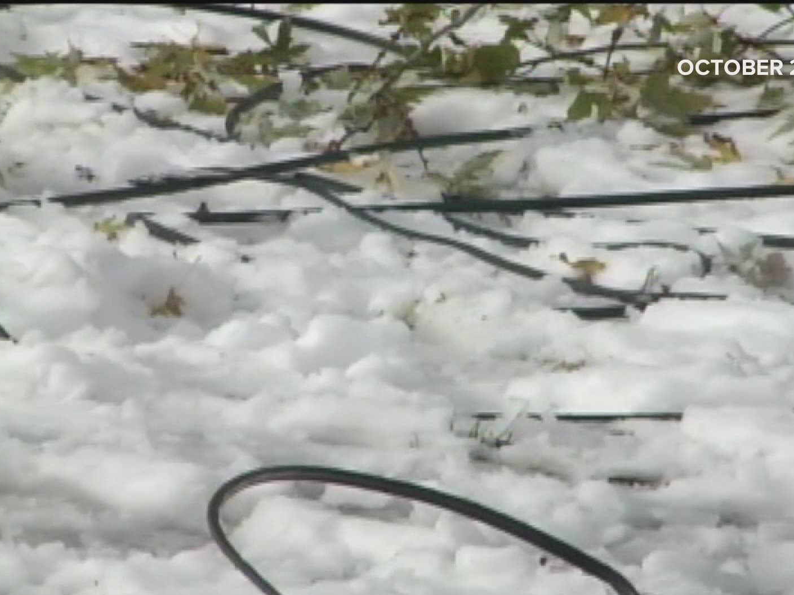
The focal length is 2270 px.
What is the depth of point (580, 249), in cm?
292.5
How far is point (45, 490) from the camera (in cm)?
236.9
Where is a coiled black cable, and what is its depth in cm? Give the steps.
Pixel: (412, 496)
Edge pixels: (214, 496), (636, 590)
Span in pixels = sqrt((636 - 214)**2 + (590 - 496)**2) = 432 px
Physical span ~ 43.6 cm
Distance from the camera = focal length * physical span / span in pixels = 2270 * 43.6 / 432 = 229.1 cm
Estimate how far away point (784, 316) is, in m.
2.686
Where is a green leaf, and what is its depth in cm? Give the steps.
Pixel: (670, 97)
Edge pixels: (642, 86), (705, 108)
Span in pixels = sqrt((705 - 642)**2 + (108 - 86)**2) = 67 px
Physical span ~ 9.8 cm
Distance from the camera = focal length * physical span / span in pixels = 2270 * 9.8 / 67 = 332.0 cm
